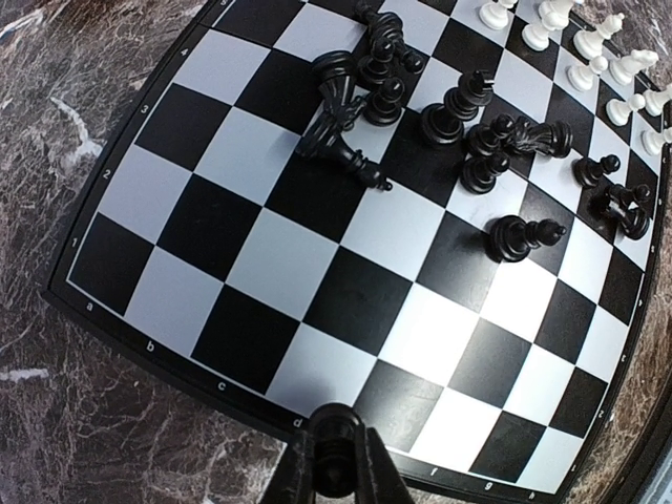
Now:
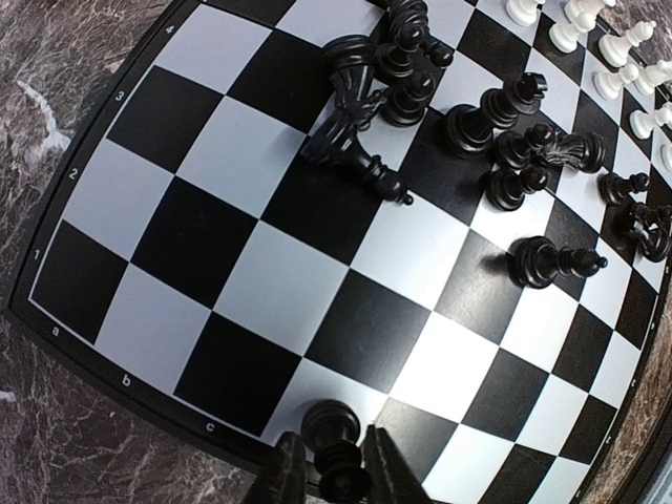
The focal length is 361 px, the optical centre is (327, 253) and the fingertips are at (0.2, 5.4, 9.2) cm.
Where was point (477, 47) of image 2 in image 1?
[451, 53]
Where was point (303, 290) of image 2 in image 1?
[301, 264]
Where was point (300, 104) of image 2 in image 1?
[295, 111]
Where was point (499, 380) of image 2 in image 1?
[481, 348]
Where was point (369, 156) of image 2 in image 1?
[351, 151]
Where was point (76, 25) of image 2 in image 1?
[101, 49]
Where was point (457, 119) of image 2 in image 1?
[429, 116]
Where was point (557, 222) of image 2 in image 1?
[531, 203]
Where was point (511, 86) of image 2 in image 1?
[465, 83]
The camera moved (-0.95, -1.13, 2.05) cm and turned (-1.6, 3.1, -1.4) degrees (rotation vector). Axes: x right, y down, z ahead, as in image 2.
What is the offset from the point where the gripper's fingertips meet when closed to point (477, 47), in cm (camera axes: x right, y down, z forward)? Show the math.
Match in image 1: (451, 53)
Lens distortion: too large to triangulate
Depth by eye ≈ 12.3 cm
Right of the camera ≈ 6.2 cm
Down from the camera ≈ -8.5 cm
From the fingertips = (right, down, depth) - fingertips = (6.2, -8.5, 12.3) - (0.2, 5.4, 9.2) = (6.0, -13.9, 3.1) cm
Between the fingers? no
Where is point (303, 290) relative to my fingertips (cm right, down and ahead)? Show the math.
Match in image 1: (301, 264)
Lens distortion: small
With the camera's turn undone = (301, 264) rotated by (1.6, -3.1, 1.4) degrees = (281, 253)
Disparity in y = 253 - 290 = -37 px
Pixels from centre = 253 - 253 = 0 px
Depth = (focal length × move down - pixels from centre × move ahead) / disparity = (361 × (-1.13) - 0 × 2.05) / (-37) = (-407.93 - 0) / (-37) = -407.93 / (-37) = 11.0 cm
Right of the camera = (x - centre x) × depth / focal length = (303 - 327) × 11.0 / 361 = -0.7 cm
Down from the camera = (y - centre y) × depth / focal length = (290 - 253) × 11.0 / 361 = 1.1 cm
From the fingertips = (right, down, depth) - fingertips = (-0.7, 1.1, 11.0) - (0.2, 5.4, 9.2) = (-0.9, -4.3, 1.8) cm
Between the fingers? no
